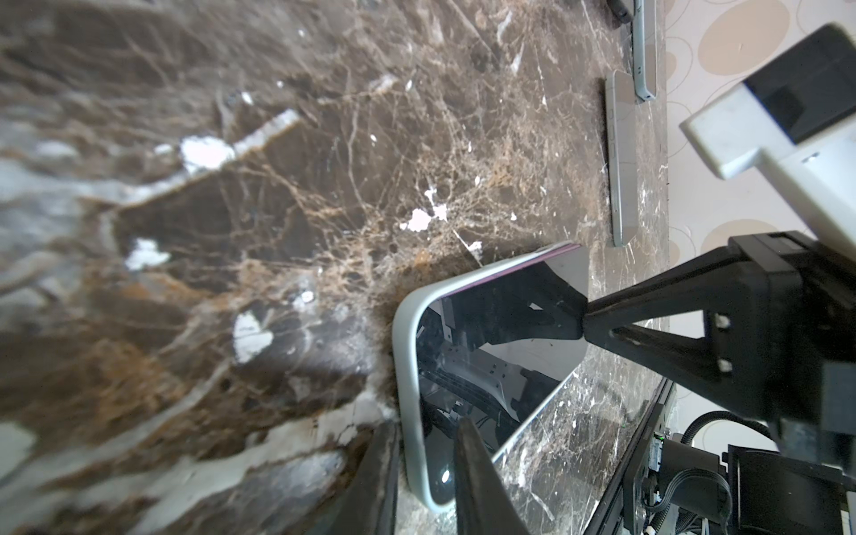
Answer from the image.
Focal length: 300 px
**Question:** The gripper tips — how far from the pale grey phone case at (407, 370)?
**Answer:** about 22 mm

